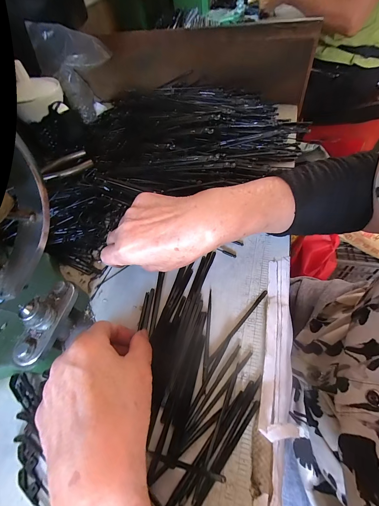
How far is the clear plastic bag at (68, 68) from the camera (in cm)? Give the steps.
Endpoints: (27, 21), (107, 109)
True size ≈ 23.9 cm
Size in pixels = √((107 - 27)² + (109 - 21)²) = 119 px
Focal length ≈ 240 px
Distance = focal length × true size / size in pixels = 240 × 23.9 / 119 = 48.2 cm
